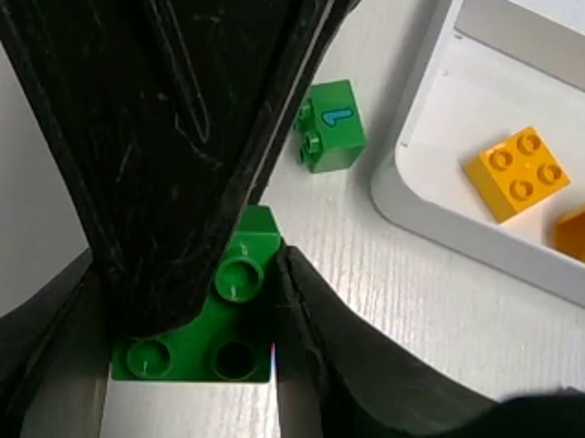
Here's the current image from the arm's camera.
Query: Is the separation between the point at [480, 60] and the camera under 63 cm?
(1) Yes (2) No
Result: 1
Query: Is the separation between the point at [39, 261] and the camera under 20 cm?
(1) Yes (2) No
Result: 2
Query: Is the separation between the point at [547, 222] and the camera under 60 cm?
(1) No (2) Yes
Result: 2
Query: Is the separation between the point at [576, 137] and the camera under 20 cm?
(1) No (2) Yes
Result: 1
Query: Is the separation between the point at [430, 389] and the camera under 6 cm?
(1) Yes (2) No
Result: 2
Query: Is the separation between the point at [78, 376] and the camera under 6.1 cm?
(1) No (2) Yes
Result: 1
